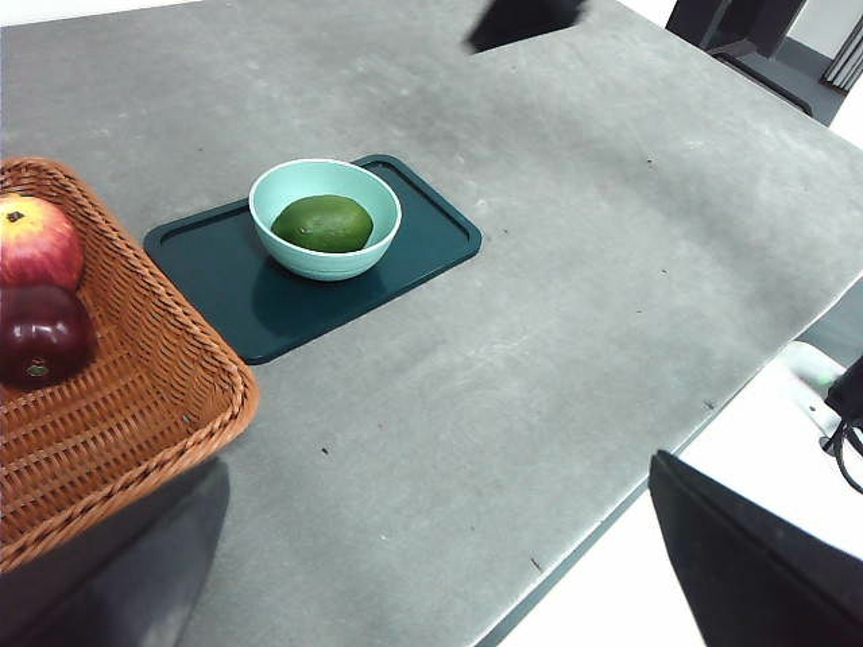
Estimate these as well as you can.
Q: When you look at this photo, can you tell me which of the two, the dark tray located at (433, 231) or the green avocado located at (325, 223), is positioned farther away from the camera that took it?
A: dark tray
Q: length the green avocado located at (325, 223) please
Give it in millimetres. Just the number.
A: 76
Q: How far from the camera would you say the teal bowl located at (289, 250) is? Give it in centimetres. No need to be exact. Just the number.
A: 47
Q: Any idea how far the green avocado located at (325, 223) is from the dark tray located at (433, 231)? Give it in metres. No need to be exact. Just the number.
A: 0.12
